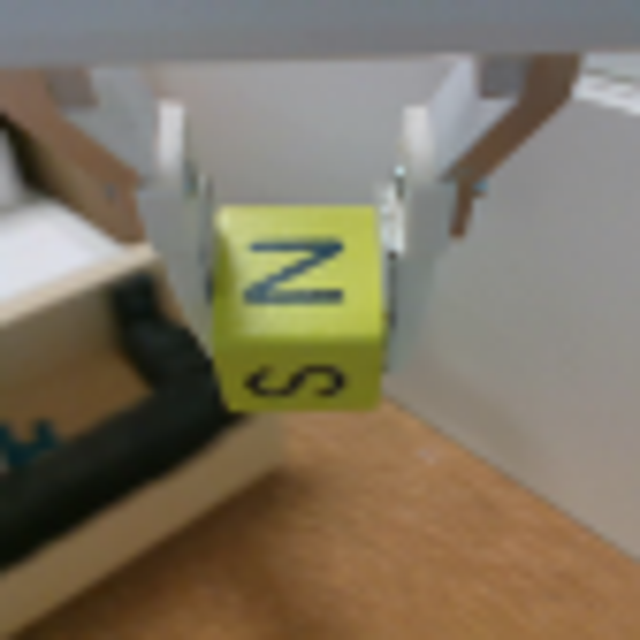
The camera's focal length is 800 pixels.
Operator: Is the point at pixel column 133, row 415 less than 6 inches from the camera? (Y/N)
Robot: N
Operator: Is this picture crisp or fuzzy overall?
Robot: Fuzzy and low-resolution
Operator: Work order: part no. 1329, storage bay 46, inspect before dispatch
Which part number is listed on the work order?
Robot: The work order lists part number 1329.
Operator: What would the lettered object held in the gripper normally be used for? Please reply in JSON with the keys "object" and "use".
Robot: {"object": "letter block", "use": "playing and learning letters"}
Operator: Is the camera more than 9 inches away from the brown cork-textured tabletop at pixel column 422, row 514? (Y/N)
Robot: Y
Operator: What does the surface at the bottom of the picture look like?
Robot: It is a brown, wood-like surface.
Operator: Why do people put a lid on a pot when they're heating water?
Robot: A lid keeps the heat in, so the water boils sooner.
